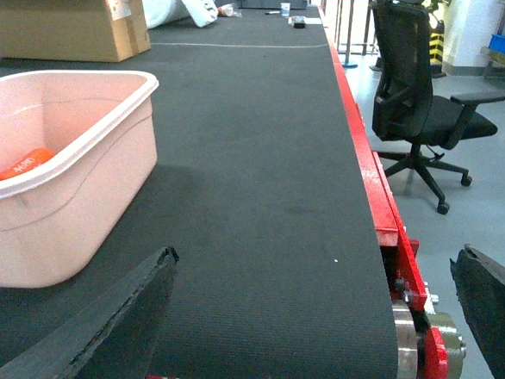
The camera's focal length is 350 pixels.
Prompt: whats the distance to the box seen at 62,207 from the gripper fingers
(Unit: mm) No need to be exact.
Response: About 300 mm

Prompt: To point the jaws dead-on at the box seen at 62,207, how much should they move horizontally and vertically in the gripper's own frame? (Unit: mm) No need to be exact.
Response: 213 mm to the left; 109 mm down

